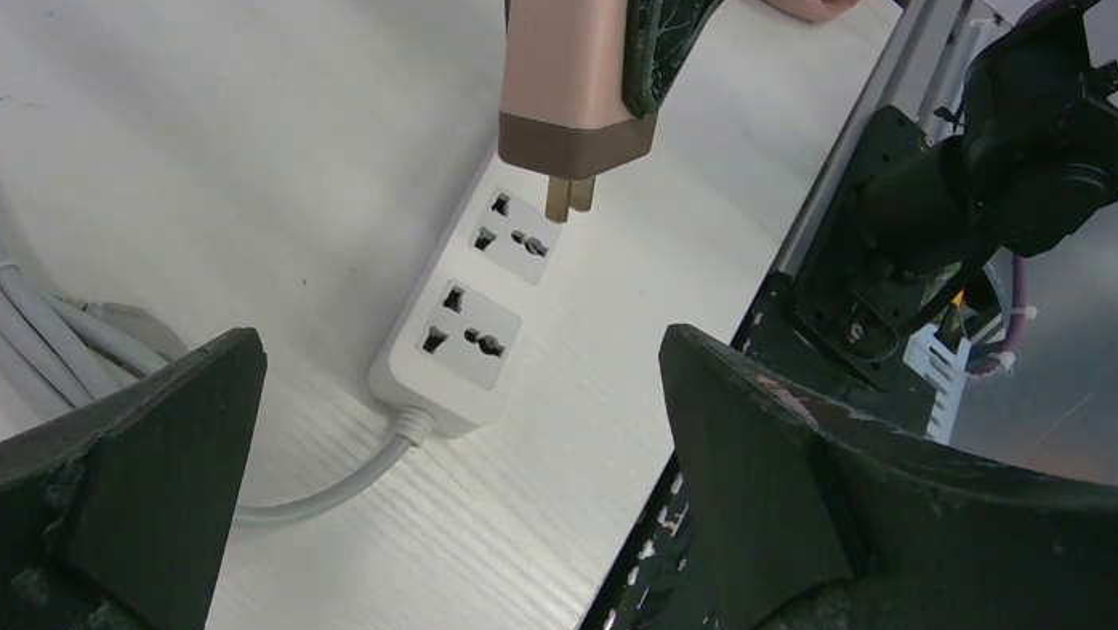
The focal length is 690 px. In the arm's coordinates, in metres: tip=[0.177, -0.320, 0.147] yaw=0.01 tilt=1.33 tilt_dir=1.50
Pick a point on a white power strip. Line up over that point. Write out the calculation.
White power strip: pixel (447, 363)
Going straight down, the gripper lands at: (350, 446)
Gap right in the image: about 0.029 m
Gap up in the image: about 0.027 m
Image right, in the arm's axes = (cos(yaw), sin(yaw)) = (cos(0.01), sin(0.01)) = (1.000, 0.010)
Image up, in the arm's axes = (-sin(yaw), cos(yaw)) = (-0.010, 1.000)
Move = gap right * image right + gap up * image up = 0.029 * (1.000, 0.010) + 0.027 * (-0.010, 1.000) = (0.029, 0.027) m
New position = tip + move = (0.177, -0.320) + (0.029, 0.027) = (0.206, -0.293) m
Length of the move = sqrt(0.029^2 + 0.027^2) = 0.040 m
Lined up before moving (within 0.02 m)? 0.040 >= 0.02, so no
